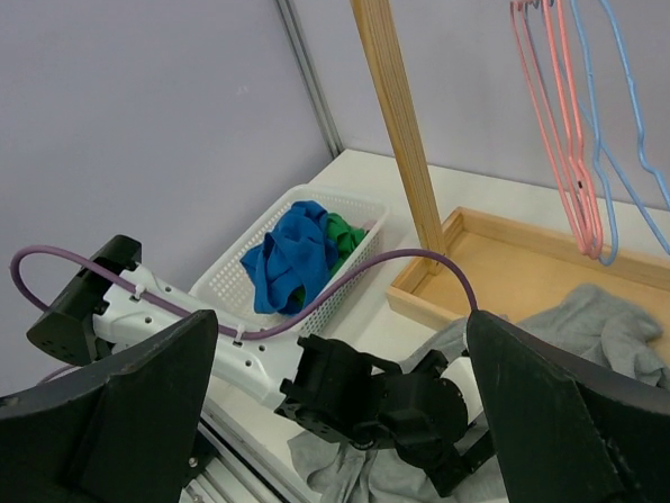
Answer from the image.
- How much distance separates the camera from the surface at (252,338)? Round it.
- The surface at (252,338) appears at a camera distance of 40 cm.
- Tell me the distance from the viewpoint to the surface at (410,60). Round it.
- The photo places the surface at (410,60) at a depth of 88 cm.
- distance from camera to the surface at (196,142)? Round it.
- The distance between the lens and the surface at (196,142) is 94 cm.
